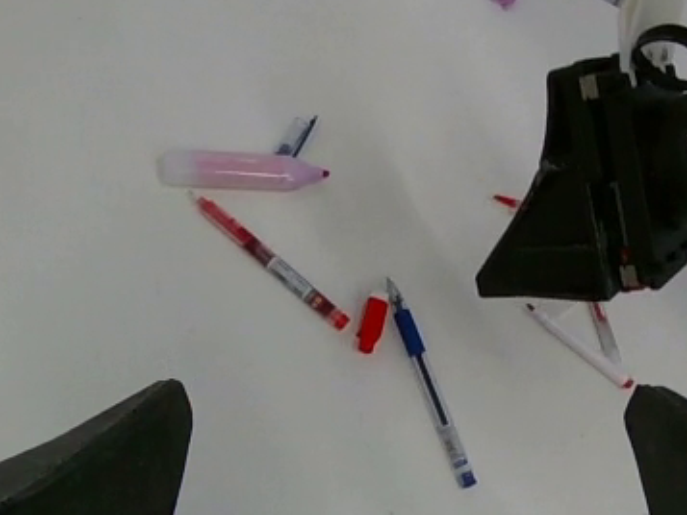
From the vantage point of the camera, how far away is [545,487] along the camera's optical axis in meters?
0.428

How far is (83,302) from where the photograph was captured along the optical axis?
413 mm

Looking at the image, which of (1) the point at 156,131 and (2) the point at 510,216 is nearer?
(1) the point at 156,131

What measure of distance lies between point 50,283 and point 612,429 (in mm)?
344

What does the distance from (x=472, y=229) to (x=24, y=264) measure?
278 millimetres

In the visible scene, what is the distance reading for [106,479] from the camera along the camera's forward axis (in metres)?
0.112

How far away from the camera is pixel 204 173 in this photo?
18.45 inches

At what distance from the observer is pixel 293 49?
56.0cm

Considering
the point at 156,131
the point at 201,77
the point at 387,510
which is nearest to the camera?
the point at 387,510

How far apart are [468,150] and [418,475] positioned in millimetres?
254

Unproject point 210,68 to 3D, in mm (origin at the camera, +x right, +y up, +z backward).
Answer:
(-88, 127, -527)

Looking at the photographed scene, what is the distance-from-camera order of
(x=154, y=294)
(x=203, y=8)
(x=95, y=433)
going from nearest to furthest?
(x=95, y=433) → (x=154, y=294) → (x=203, y=8)

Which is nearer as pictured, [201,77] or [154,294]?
[154,294]

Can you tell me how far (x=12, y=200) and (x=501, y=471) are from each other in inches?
12.34

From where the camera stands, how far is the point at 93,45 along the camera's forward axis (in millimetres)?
509

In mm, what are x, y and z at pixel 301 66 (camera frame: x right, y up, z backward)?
(-29, 136, -553)

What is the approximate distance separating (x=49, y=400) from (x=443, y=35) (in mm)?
415

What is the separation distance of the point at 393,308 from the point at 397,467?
0.101 metres

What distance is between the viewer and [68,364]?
1.288 feet

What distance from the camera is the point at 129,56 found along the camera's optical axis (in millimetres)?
512

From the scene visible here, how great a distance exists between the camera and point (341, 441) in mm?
410

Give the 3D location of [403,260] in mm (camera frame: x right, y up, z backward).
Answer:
(39, -2, -487)
